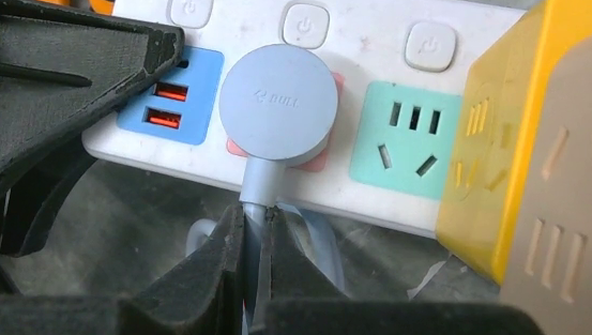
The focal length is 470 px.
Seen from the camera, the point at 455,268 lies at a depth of 8.1 in.
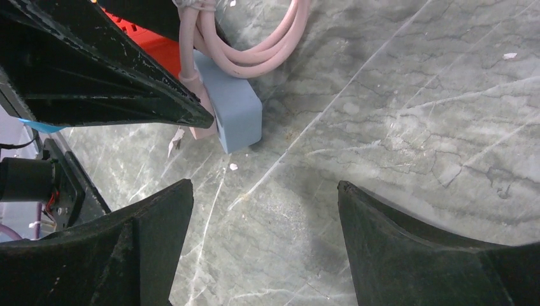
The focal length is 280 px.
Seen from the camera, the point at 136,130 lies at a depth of 12.3 in.
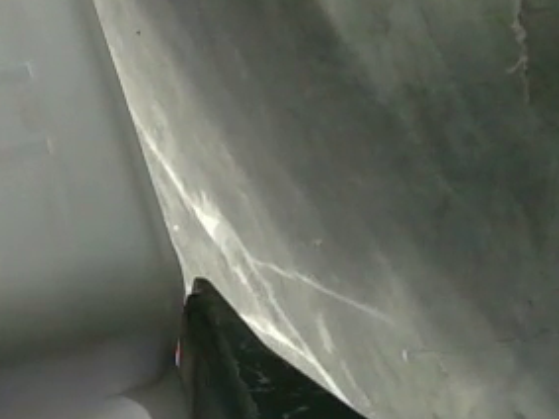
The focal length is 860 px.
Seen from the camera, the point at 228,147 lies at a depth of 7.9 in.
